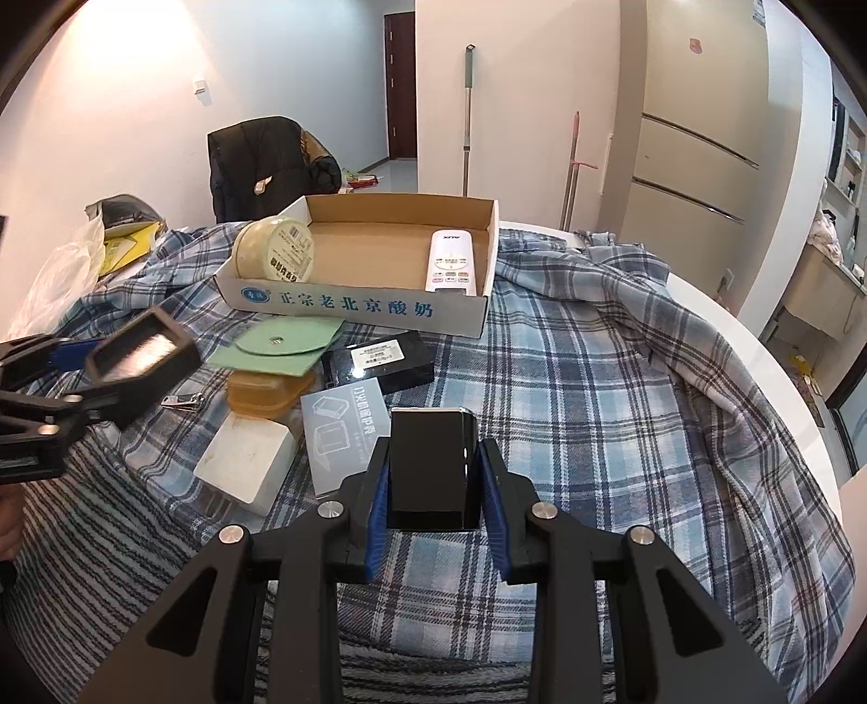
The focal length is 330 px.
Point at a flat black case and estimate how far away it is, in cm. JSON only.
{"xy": [380, 360], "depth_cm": 20.5}
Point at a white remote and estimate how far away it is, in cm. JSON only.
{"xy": [453, 263], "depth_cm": 28.4}
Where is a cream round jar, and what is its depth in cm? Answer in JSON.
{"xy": [274, 249], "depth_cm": 24.3}
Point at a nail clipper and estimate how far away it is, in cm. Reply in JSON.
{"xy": [185, 401], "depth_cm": 19.8}
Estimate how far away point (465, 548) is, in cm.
14.0
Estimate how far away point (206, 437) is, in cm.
17.8
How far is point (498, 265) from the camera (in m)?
0.314
